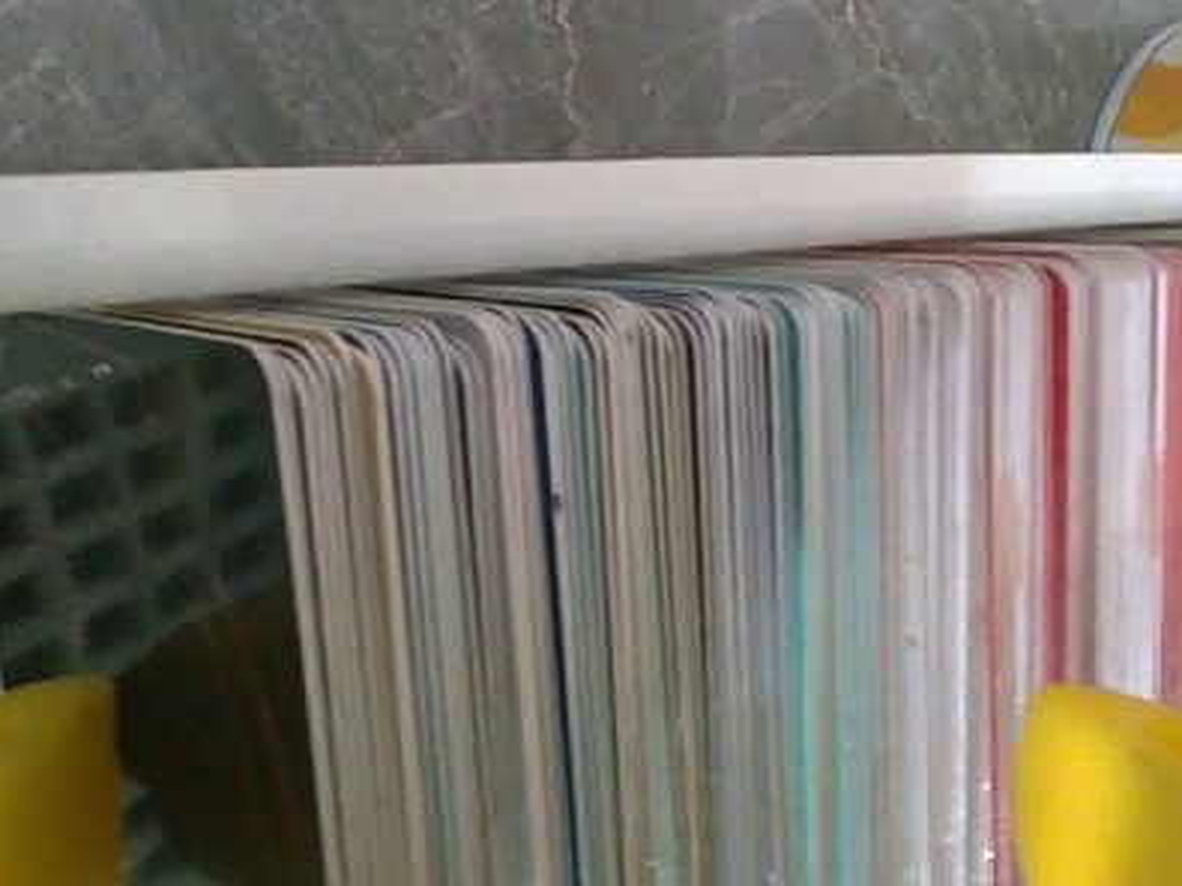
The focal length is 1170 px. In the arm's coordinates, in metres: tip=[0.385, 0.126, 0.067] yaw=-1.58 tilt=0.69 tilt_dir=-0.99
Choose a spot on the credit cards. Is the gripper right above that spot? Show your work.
Credit cards: at (809, 612)
Spot straight below the gripper: (585, 741)
Gap right in the picture ≈ 0.017 m
Gap up in the picture ≈ 0.009 m
Picture right, in the arm's axes = (cos(yaw), sin(yaw)) = (cos(-1.58), sin(-1.58)) = (-0.009, -1.000)
Picture up, in the arm's axes = (-sin(yaw), cos(yaw)) = (1.000, -0.009)
Move = gap right × picture right + gap up × picture up = 0.017 × (-0.009, -1.000) + 0.009 × (1.000, -0.009) = (0.009, -0.017) m
Goal = tip + move = (0.385, 0.126) + (0.009, -0.017) = (0.394, 0.109) m
Length of the move = √(0.009² + (-0.017)²) = 0.019 m
Lined up (within 0.02 m)? 0.019 < 0.02, so yes
